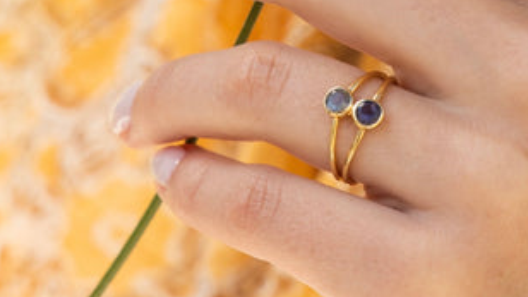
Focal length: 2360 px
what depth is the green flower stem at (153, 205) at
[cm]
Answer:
Roughly 38.8 centimetres from the viewpoint.
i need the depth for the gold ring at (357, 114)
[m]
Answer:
Depth: 0.381 metres.
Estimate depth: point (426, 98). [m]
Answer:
That's 0.384 metres.
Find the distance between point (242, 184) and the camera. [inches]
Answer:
Depth: 15.4 inches.
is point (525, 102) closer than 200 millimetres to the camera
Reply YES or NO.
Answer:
NO
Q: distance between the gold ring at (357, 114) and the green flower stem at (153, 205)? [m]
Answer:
0.038 metres or so.
